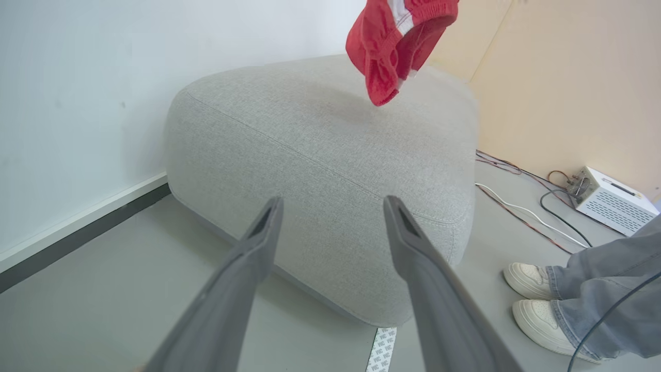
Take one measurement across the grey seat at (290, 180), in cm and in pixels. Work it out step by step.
Physical size ≈ 51.0 cm
Endpoints: (166, 162), (473, 207)
Size in pixels = √((473 - 166)² + (207 - 162)²) = 310 px
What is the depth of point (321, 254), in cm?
36.8
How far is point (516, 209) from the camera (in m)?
0.953
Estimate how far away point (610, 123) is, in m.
0.979
